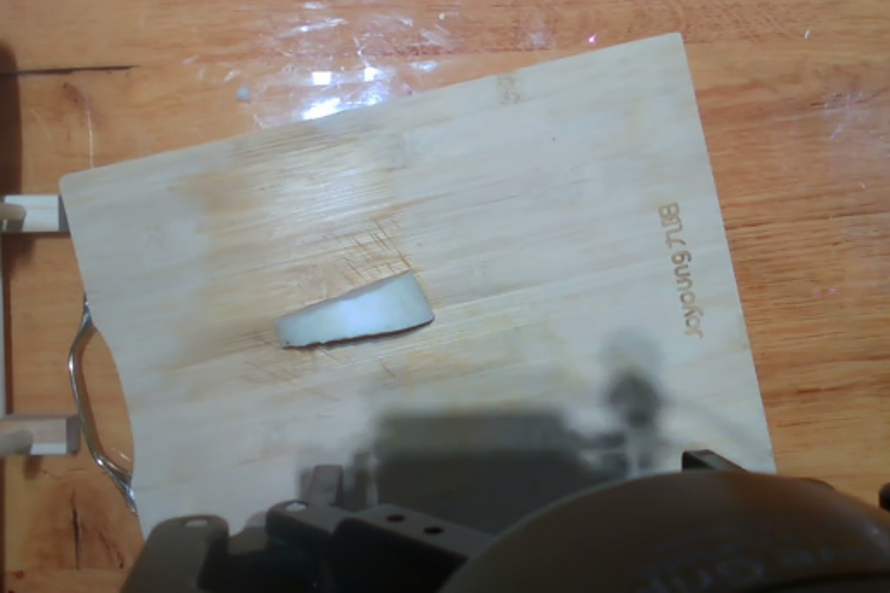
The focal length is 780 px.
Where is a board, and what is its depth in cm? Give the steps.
Pixel: (517, 184)
Edges: (124, 385), (727, 250)
Size in the image = sqrt((727 - 124)^2 + (385 - 250)^2) = 618 px
True size: about 32.2 cm
Depth = focal length * true size / size in the image = 780 * 32.2 / 618 = 40.6 cm
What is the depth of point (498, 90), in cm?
40.7
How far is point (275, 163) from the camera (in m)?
0.408
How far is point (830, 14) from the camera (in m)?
0.421
